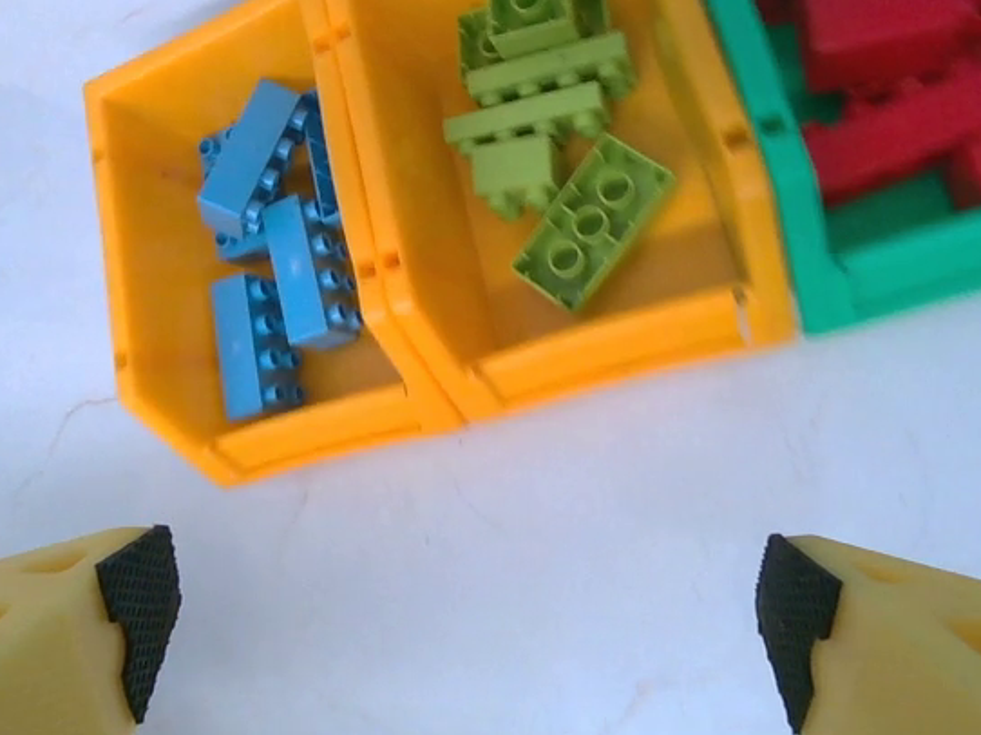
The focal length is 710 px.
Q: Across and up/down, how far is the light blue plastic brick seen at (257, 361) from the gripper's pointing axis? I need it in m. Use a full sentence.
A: To center the light blue plastic brick seen at (257, 361) on the tool axis, the gripper moves 0.090 metres to the left and 0.086 metres down.
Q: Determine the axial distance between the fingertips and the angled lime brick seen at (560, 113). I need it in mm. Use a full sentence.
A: Projected onto the approach axis, the distance from the fingertips to the angled lime brick seen at (560, 113) comes to 205 millimetres.
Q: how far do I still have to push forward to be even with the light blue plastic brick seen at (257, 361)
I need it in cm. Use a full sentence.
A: The along-axis distance from the fingertips to the light blue plastic brick seen at (257, 361) works out to 19.6 centimetres.
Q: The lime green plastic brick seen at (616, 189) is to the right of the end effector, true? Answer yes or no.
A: yes
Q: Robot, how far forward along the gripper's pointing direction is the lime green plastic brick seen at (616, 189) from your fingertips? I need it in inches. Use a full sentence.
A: The forward offset of the lime green plastic brick seen at (616, 189) from the gripper's fingertips along the gripper's axis is 7.6 inches.
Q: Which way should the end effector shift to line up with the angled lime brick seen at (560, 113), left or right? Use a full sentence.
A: In this image, the angled lime brick seen at (560, 113) sits on the gripper's right.
